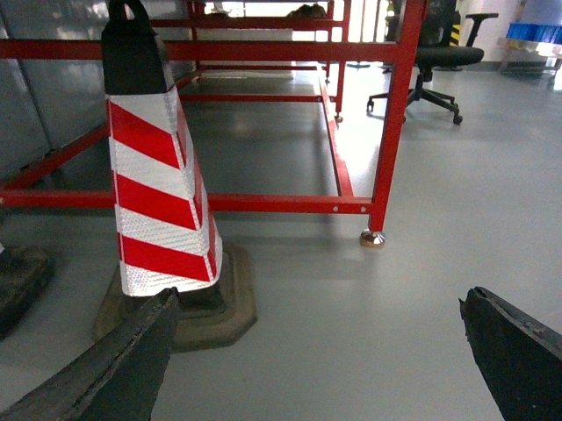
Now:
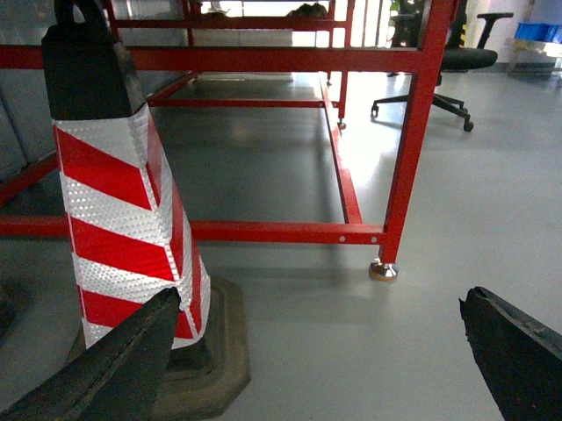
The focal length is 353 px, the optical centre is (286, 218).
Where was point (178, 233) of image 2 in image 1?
[199, 192]
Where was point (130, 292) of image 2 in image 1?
[160, 238]
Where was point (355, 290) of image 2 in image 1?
[347, 254]
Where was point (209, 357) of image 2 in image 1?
[222, 300]
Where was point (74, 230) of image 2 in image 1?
[118, 185]
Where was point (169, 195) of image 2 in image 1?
[191, 159]
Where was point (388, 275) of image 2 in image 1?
[376, 242]
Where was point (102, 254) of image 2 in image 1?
[139, 205]
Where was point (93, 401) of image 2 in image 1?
on the gripper
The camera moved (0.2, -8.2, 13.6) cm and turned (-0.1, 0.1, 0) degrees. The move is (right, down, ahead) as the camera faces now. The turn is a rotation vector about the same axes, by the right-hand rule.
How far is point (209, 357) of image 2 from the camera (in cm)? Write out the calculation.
Match in image 1: (222, 300)
Lens distortion: small
With the camera's turn undone = (222, 300) rotated by (0.1, -0.1, 0) degrees = (221, 299)
Parallax in y = 299 − 357 = -58 px
Pixels from centre = 299 − 218 = 81 px
Depth = (focal length × move down − pixels from centre × move ahead) / parallax = (353 × (-8.2) − 81 × 13.6) / (-58) = (-2894.6 − 1101.6) / (-58) = -3996.2 / (-58) = 68.9 cm
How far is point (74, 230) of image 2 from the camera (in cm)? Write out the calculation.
Match in image 1: (118, 185)
Lens distortion: small
With the camera's turn undone = (118, 185) rotated by (0.1, -0.1, 0) degrees = (117, 184)
Parallax in y = 184 − 230 = -46 px
Pixels from centre = 184 − 218 = -34 px
Depth = (focal length × move down − pixels from centre × move ahead) / parallax = (353 × (-8.2) − (-34) × 13.6) / (-46) = (-2894.6 − (-462.4)) / (-46) = -2432.2 / (-46) = 52.9 cm
